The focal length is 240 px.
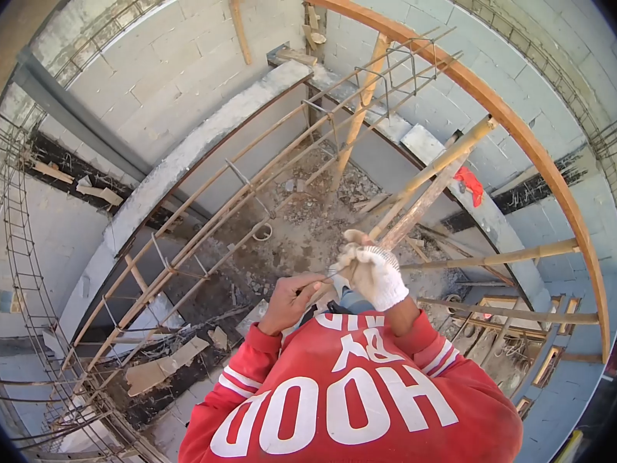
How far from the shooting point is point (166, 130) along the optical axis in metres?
1.724

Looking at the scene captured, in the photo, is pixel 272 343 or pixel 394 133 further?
pixel 394 133

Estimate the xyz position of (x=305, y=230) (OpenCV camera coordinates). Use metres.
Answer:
(-0.045, -0.012, 3.633)

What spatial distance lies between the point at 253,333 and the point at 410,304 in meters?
0.301

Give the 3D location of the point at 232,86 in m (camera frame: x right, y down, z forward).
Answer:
(-0.727, -1.389, 1.878)

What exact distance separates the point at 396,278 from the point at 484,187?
7.466 ft

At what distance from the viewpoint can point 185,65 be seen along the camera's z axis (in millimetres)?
1303

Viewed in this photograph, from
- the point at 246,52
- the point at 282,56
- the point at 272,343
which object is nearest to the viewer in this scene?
the point at 272,343

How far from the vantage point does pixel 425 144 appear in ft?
5.570

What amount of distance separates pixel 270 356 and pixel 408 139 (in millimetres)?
1852

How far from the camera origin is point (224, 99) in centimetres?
198.7

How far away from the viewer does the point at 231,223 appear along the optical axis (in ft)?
11.288

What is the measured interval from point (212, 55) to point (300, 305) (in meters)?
2.007

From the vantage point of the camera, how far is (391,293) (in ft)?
1.263

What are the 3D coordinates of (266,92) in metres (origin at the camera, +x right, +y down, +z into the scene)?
(-0.361, -1.203, 1.781)

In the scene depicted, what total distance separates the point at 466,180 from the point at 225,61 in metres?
2.288

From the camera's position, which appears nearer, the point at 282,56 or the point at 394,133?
the point at 394,133

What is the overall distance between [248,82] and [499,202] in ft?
9.042

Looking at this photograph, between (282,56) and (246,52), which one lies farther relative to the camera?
(282,56)

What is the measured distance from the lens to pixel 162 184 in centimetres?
162.5

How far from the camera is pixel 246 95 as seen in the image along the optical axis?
68.72 inches

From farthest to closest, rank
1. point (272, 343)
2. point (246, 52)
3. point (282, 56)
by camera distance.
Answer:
point (282, 56) > point (246, 52) > point (272, 343)

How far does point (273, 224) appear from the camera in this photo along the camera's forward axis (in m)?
3.648
